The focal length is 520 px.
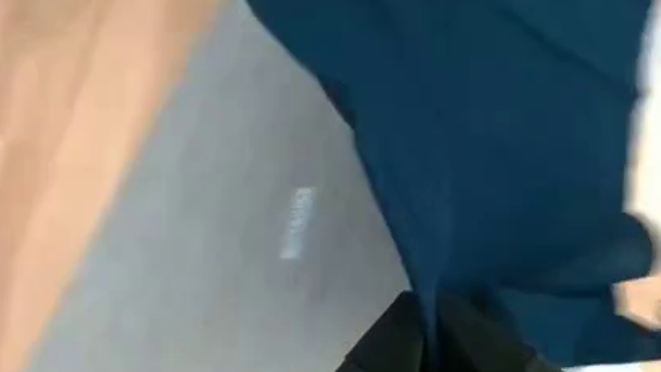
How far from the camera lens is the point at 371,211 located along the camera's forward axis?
0.366 meters

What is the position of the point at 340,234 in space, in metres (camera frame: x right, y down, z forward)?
(0.008, 0.033, 0.356)

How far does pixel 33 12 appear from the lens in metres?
0.328

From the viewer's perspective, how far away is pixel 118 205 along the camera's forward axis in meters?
0.321

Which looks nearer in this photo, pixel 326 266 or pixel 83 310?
pixel 83 310

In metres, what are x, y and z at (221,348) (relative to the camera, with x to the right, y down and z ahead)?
(-0.067, 0.101, 0.322)

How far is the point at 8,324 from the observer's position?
0.964ft

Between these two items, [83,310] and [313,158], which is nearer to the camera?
[83,310]

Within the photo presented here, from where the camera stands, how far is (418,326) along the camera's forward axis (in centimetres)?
8.3

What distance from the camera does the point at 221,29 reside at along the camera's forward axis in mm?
358

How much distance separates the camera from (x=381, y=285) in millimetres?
358

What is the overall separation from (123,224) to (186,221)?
3.6 cm

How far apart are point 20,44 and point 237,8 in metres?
0.131

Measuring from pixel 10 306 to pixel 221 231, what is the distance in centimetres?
12.1

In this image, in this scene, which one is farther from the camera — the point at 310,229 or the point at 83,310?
the point at 310,229

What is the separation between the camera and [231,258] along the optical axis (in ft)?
1.094

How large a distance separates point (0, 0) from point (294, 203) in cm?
20.8

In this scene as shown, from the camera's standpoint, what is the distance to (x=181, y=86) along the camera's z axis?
344mm

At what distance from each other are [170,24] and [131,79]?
4.5 cm

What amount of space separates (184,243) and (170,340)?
5.9 centimetres

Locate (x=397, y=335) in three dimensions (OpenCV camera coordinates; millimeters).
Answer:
(10, 23, 79)
